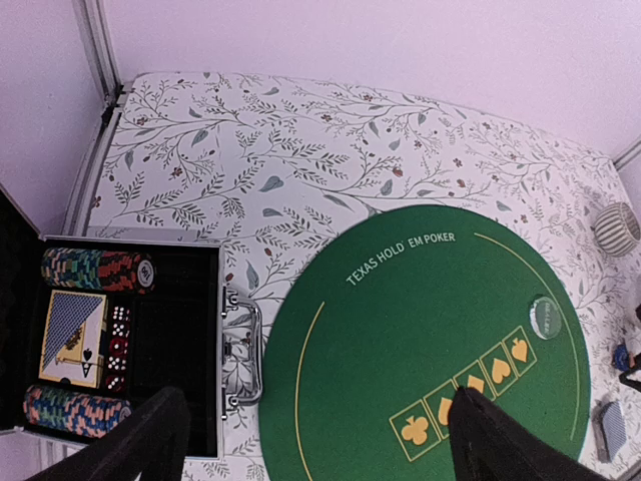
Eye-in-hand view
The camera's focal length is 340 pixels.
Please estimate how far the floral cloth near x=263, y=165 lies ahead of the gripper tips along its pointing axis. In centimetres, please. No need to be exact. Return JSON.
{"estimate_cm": 35}
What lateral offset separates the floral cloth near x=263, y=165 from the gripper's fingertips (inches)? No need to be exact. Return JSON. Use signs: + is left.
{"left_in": 3}
